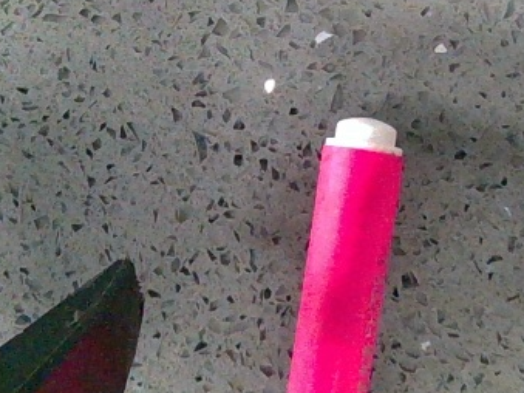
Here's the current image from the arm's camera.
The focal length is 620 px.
Query: Could you tell me the side and height adjustment to line the gripper up with the pink pen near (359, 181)? I need it in inches.
Result: 0.1 to the left / 0.3 up
Query: Along the direction of approach, how far does the pink pen lie ahead of the tips? I need it in inches.
Result: 0.7
